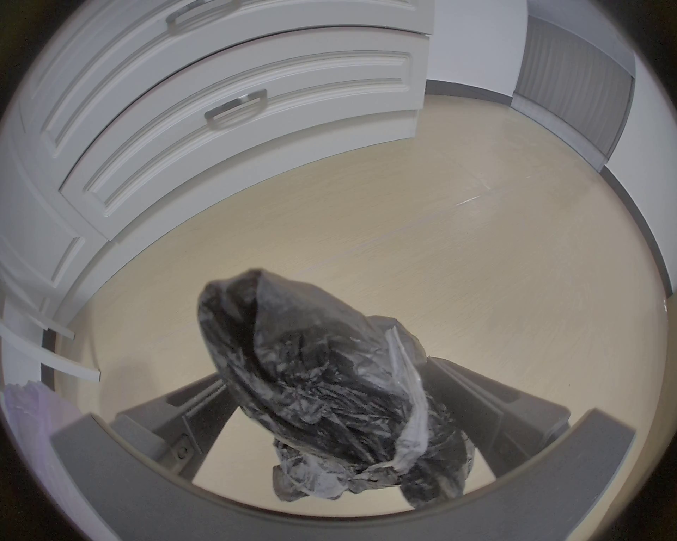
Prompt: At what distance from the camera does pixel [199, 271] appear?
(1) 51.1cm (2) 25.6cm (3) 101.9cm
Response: (2)

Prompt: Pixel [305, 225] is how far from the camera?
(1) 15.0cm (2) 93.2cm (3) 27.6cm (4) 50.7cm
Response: (3)

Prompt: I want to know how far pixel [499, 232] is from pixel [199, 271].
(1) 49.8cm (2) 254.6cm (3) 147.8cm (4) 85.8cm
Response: (1)

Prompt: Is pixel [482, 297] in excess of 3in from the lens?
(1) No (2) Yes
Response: (2)

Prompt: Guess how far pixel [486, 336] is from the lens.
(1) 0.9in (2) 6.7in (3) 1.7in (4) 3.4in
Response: (2)

